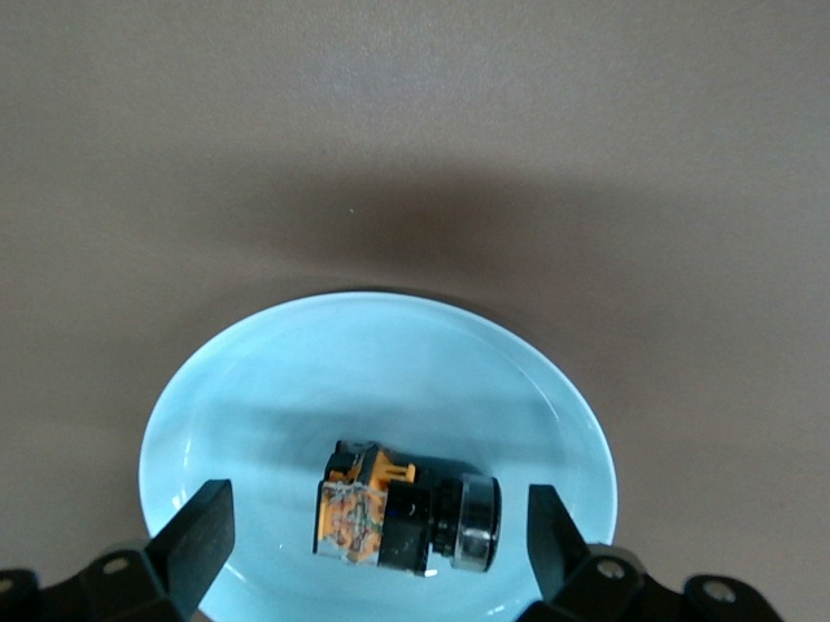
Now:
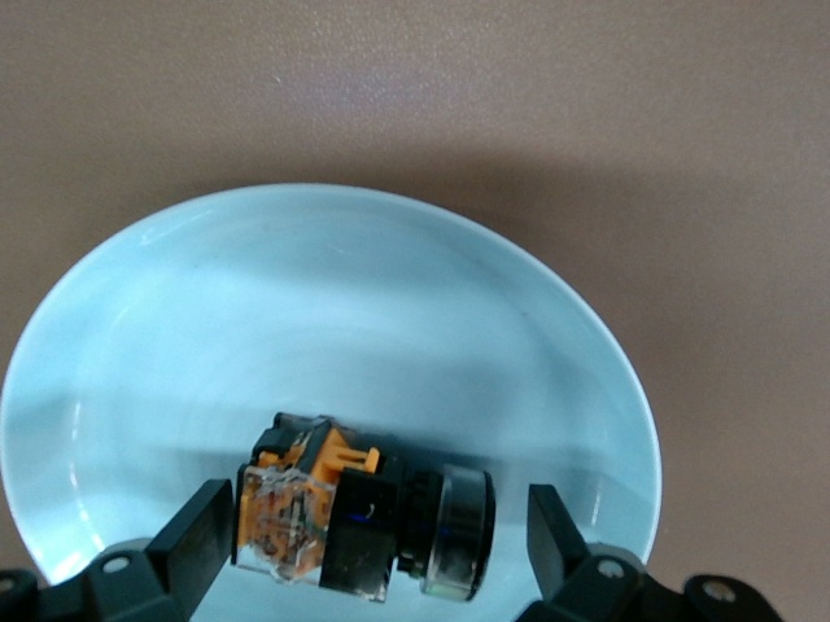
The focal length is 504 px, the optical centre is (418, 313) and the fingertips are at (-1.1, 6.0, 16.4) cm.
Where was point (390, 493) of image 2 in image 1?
[426, 497]
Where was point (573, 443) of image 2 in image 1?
[552, 446]
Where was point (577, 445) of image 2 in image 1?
[555, 447]
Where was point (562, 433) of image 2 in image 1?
[544, 440]
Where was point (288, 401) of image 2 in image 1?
[346, 430]
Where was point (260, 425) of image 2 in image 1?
[323, 448]
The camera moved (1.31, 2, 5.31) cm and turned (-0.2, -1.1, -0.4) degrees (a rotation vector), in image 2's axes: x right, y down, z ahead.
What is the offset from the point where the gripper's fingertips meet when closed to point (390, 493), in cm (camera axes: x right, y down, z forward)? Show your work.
In image 1: (426, 497)
Lens distortion: small
Corrected for the turn = (426, 497) rotated by (0.2, 1.1, 0.4) degrees = (434, 495)
Shift in x = 434 - 390 = 44 px
Pixels from centre = 434 - 418 = 16 px
Depth = (focal length * move right - pixels from centre * move ahead) / shift = (504 * 1.31 - 16 * 5.31) / 44 = (660.24 - 84.96) / 44 = 575.28 / 44 = 13.1 cm
Right of the camera = (x - centre x) * depth / focal length = (390 - 418) * 13.1 / 504 = -0.7 cm
Down from the camera = (y - centre y) * depth / focal length = (493 - 313) * 13.1 / 504 = 4.7 cm
From the fingertips = (right, down, depth) - fingertips = (-0.7, 4.7, 13.1) - (-1.1, 6.0, 16.4) = (0.4, -1.3, -3.3) cm
If I closed now, would that point be between the fingertips? maybe
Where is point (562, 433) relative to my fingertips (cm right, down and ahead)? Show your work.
In image 1: (544, 440)
Lens distortion: small
Corrected for the turn = (544, 440) rotated by (0.2, 1.1, 0.4) degrees = (553, 440)
Shift in x = 553 - 562 = -9 px, too small to triangulate
Depth by eye: about 14.5 cm
Right of the camera = (x - centre x) * depth / focal length = (562 - 418) * 14.5 / 504 = 4.1 cm
Down from the camera = (y - centre y) * depth / focal length = (433 - 313) * 14.5 / 504 = 3.5 cm
From the fingertips = (right, down, depth) - fingertips = (4.1, 3.5, 14.5) - (-1.1, 6.0, 16.4) = (5.2, -2.5, -1.9) cm
If I closed now, would that point be between the fingertips? no
